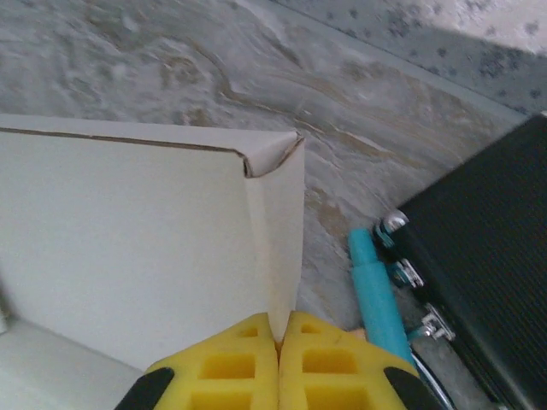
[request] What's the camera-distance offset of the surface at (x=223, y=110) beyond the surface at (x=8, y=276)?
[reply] ~19.8 cm
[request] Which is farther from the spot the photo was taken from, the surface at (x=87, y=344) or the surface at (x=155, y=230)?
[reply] the surface at (x=87, y=344)
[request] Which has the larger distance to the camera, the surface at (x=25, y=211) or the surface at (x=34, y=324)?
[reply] the surface at (x=34, y=324)
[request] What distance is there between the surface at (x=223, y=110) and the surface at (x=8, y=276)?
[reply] ~26.0 cm
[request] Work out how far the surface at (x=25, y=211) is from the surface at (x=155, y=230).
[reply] ~7.0 cm
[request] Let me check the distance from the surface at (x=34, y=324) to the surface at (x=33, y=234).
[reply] ~7.3 cm
